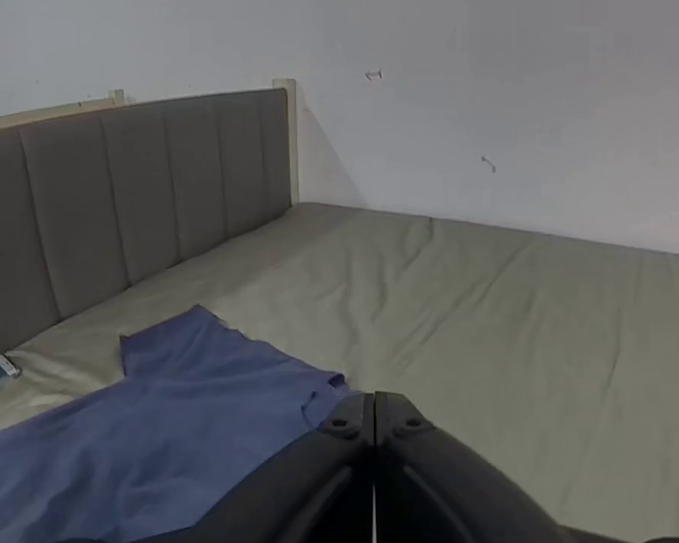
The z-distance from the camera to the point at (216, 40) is 50.1 in.
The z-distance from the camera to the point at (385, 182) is 47.4 in.
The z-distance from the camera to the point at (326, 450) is 3.4 in.
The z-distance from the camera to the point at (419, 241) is 39.5 in.
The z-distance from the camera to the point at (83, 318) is 27.5 in.
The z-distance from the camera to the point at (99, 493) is 14.9 in.
